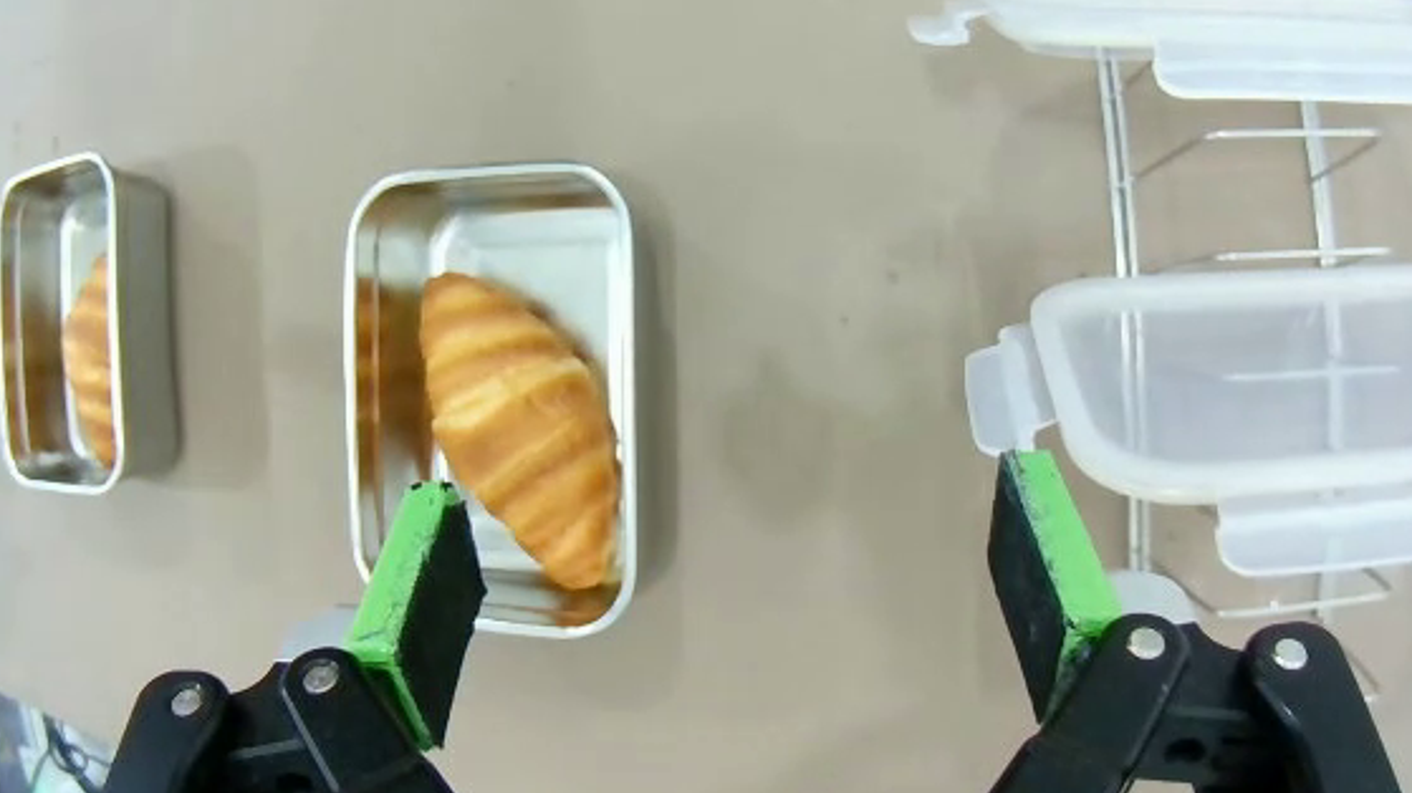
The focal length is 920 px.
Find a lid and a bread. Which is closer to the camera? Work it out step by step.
Lid: at (1226, 41), depth ~ 19.6 cm
Bread: at (519, 402), depth ~ 35.7 cm
Compare the depths: 19.6 < 35.7
Closer to the camera: lid
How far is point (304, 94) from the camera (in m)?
0.441
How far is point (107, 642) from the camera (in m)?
0.472
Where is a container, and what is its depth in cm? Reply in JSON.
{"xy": [74, 213], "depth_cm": 48.2}
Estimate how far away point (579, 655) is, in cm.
39.6
